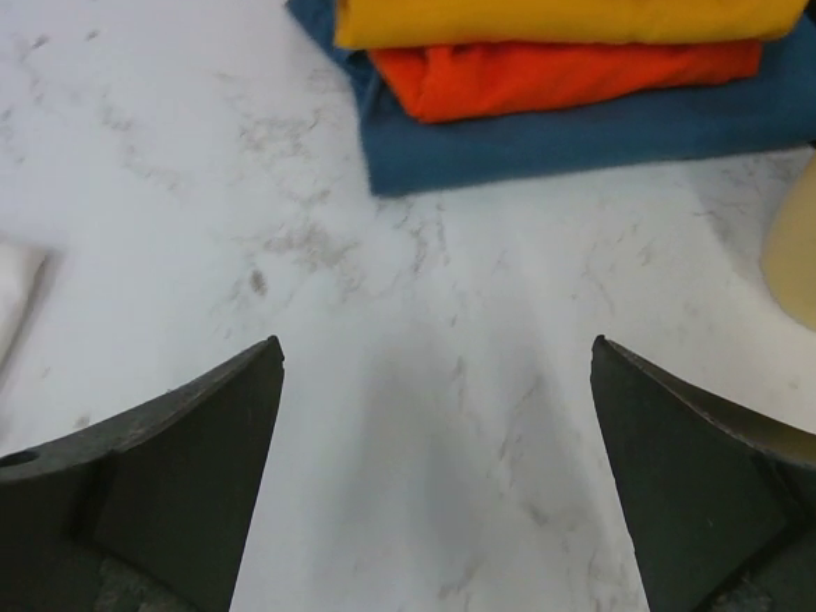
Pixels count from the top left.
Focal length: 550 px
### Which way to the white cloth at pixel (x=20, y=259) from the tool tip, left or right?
Left.

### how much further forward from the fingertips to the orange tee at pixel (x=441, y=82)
12.4 centimetres.

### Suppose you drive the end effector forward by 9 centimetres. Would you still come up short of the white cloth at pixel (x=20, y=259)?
No.

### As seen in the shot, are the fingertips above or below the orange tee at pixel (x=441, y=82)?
Below.

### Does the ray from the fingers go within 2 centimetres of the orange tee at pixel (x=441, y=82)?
Yes.

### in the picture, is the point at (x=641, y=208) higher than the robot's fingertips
Yes.

